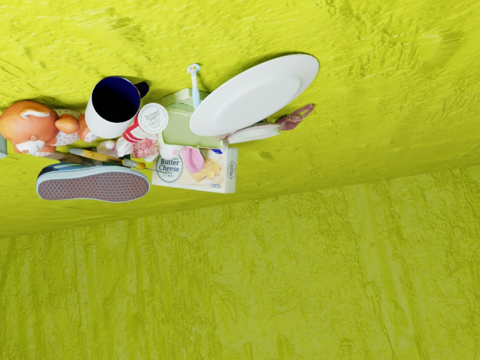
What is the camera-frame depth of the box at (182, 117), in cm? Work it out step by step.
Edges: (161, 136), (223, 136)
Actual size parallel to the image plane ~ 12.0 cm
Apparent size = 223 - 161 = 62 px
Focal length ~ 560 px
Depth = focal length * actual size / apparent size = 560 * 12.0 / 62 = 108.4 cm
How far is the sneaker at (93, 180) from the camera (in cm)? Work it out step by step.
Edges: (36, 181), (150, 185)
Actual size parallel to the image plane ~ 24.9 cm
Apparent size = sqrt((150 - 36)**2 + (185 - 181)**2) = 114 px
Depth = focal length * actual size / apparent size = 560 * 24.9 / 114 = 122.3 cm
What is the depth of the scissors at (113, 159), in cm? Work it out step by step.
Edges: (69, 150), (146, 167)
Actual size parallel to the image plane ~ 17.1 cm
Apparent size = sqrt((146 - 69)**2 + (167 - 150)**2) = 79 px
Depth = focal length * actual size / apparent size = 560 * 17.1 / 79 = 121.2 cm
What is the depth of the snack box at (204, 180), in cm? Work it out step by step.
Edges: (153, 164), (236, 171)
Actual size parallel to the image plane ~ 19.9 cm
Apparent size = sqrt((236 - 153)**2 + (171 - 164)**2) = 83 px
Depth = focal length * actual size / apparent size = 560 * 19.9 / 83 = 134.3 cm
